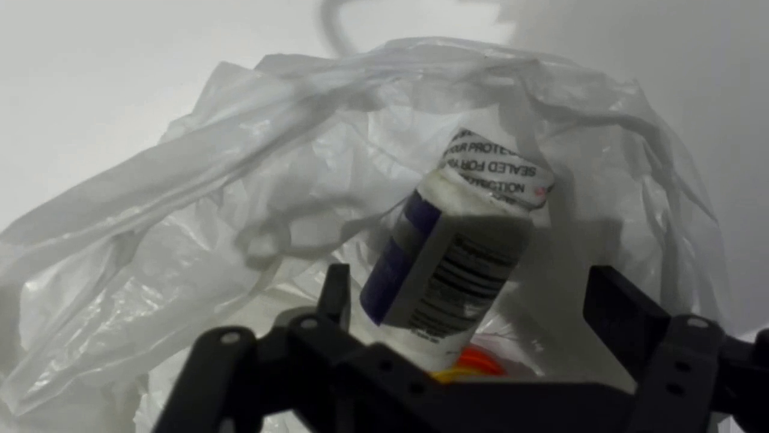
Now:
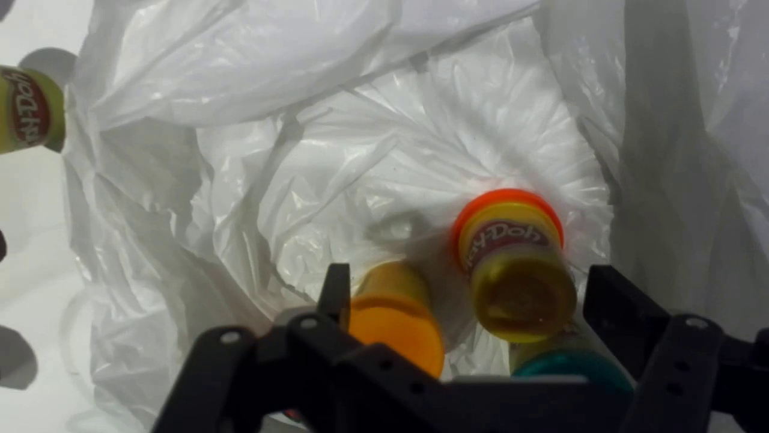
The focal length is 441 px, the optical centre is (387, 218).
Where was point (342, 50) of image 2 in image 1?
[237, 279]
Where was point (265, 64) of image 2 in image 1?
[163, 308]
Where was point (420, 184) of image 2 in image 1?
hidden
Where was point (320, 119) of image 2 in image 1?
[241, 318]
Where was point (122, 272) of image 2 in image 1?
out of view
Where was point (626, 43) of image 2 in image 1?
hidden
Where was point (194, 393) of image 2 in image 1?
on the gripper
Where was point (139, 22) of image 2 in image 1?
[31, 291]
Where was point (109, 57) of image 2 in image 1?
[10, 327]
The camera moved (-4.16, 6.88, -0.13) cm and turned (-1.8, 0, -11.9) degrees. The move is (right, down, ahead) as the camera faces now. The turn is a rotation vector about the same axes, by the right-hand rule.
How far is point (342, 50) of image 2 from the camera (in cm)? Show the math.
In image 1: (237, 279)
Lens distortion: small
With the camera's turn undone = (237, 279) rotated by (1.8, 0, 11.9) degrees = (230, 233)
Disparity in y = 233 - 50 = 183 px
Pixels from centre = 233 - 218 = 15 px
Depth = (focal length × move down - pixels from centre × move ahead) / disparity = (441 × 6.88 - 15 × (-0.13)) / 183 = (3034.08 - (-1.95)) / 183 = 3036.03 / 183 = 16.6 cm
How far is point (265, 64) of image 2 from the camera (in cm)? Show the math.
In image 1: (163, 308)
Lens distortion: small
With the camera's turn undone = (163, 308) rotated by (1.8, 0, 11.9) degrees = (152, 246)
Disparity in y = 246 - 64 = 182 px
Pixels from centre = 246 - 218 = 28 px
Depth = (focal length × move down - pixels from centre × move ahead) / disparity = (441 × 6.88 - 28 × (-0.13)) / 182 = (3034.08 - (-3.64)) / 182 = 3037.72 / 182 = 16.7 cm
